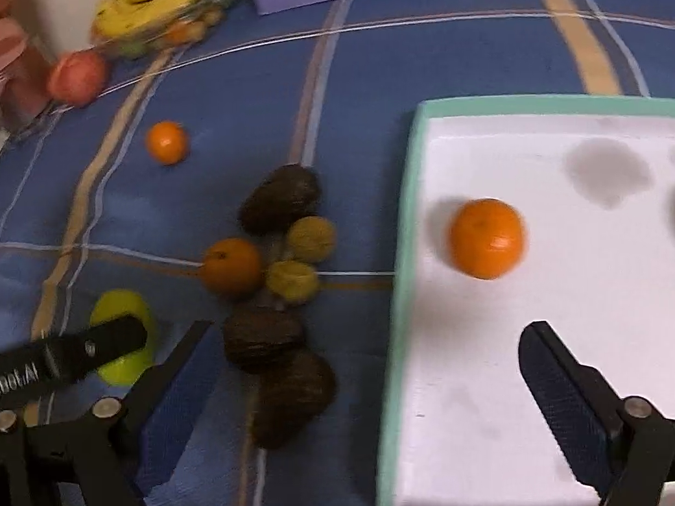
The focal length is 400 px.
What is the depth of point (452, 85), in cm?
25.7
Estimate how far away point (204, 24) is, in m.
0.389
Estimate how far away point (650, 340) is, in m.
0.152
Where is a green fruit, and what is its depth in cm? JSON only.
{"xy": [126, 369], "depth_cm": 16.4}
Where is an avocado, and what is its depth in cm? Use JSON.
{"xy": [288, 196], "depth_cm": 21.6}
